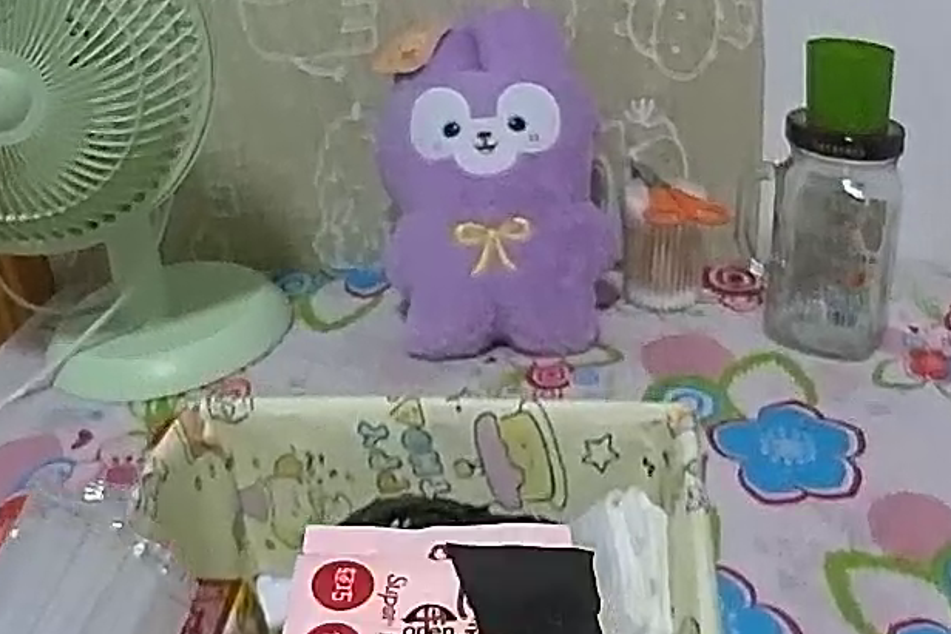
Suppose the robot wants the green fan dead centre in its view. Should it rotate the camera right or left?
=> left
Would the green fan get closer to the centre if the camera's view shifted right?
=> no
